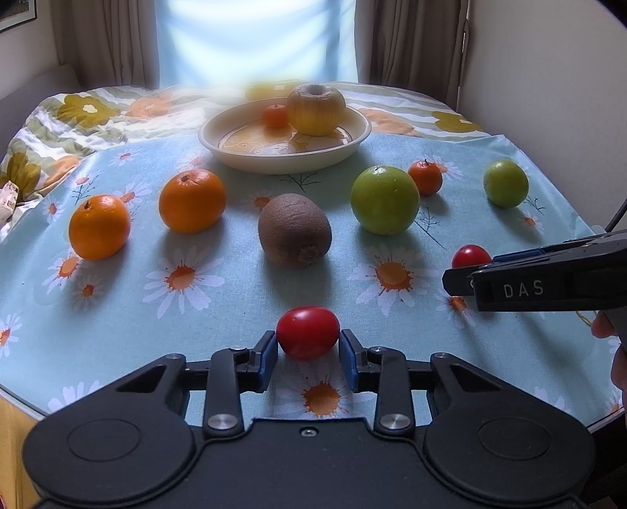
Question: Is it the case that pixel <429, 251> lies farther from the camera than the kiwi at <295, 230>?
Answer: yes

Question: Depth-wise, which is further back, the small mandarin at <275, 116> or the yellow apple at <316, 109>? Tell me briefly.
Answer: It would be the small mandarin.

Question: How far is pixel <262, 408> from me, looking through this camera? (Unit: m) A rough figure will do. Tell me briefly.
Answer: About 0.14 m from the camera.

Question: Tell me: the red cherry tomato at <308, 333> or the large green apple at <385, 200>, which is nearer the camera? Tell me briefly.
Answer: The red cherry tomato, I think.

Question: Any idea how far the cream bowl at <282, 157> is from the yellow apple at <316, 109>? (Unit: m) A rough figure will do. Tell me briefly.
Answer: About 0.10 m.

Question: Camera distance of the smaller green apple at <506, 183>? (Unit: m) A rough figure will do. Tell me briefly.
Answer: Looks like 0.24 m.

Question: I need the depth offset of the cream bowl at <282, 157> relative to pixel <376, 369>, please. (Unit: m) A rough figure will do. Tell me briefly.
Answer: The gap is 0.14 m.

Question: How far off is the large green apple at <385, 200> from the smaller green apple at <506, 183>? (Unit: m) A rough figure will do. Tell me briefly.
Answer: About 0.16 m.

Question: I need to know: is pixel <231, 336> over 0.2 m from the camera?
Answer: no

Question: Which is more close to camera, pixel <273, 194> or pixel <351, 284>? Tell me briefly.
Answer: Pixel <351, 284> is closer to the camera.

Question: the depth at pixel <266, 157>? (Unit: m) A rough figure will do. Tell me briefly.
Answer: The camera is 0.24 m from pixel <266, 157>.

